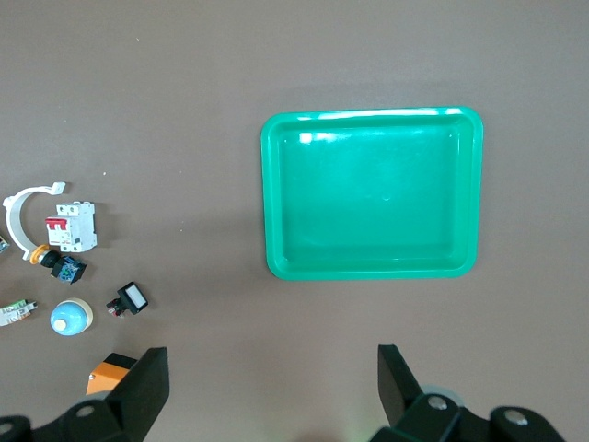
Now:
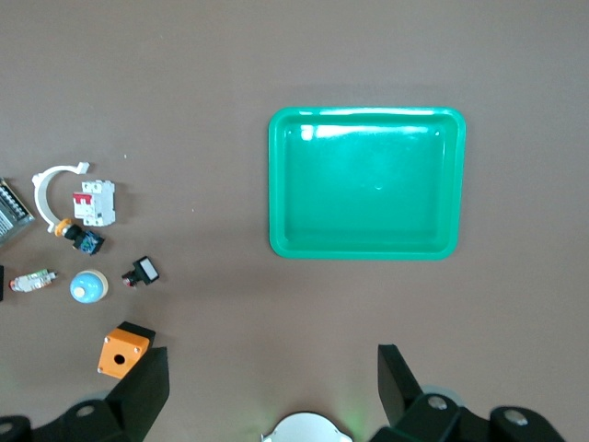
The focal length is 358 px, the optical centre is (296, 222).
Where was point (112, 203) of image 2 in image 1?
[92, 226]
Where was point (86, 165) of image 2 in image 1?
[61, 185]
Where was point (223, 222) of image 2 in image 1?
[215, 242]
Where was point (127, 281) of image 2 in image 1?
[112, 310]
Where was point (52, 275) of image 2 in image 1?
[31, 306]
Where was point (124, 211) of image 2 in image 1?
[106, 233]
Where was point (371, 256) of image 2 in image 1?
[380, 275]
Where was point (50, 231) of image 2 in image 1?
[25, 259]
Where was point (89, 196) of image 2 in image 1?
[64, 221]
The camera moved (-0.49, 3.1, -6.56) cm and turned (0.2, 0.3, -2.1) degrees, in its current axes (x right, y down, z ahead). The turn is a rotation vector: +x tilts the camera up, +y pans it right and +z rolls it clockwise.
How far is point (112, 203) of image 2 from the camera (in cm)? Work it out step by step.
Same point in image 1: (92, 226)
Lens distortion: small
With the camera's turn undone = (92, 226) rotated by (-0.2, -0.3, 2.1) degrees = (89, 220)
Disparity in x = 89 - 112 = -23 px
Pixels from centre = 89 - 296 = -207 px
Depth = (focal length * move right - pixels from centre * move ahead) / disparity = (358 * (-0.49) - (-207) * (-6.56)) / (-23) = (-175.42 - 1357.92) / (-23) = -1533.34 / (-23) = 66.7 cm
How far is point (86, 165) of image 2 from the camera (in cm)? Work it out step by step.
Same point in image 1: (61, 185)
Lens distortion: small
With the camera's turn undone = (61, 185) rotated by (-0.2, -0.3, 2.1) degrees = (60, 177)
Disparity in x = 60 - 86 = -26 px
Pixels from centre = 60 - 296 = -236 px
Depth = (focal length * move right - pixels from centre * move ahead) / disparity = (358 * (-0.49) - (-236) * (-6.56)) / (-26) = (-175.42 - 1548.16) / (-26) = -1723.58 / (-26) = 66.3 cm
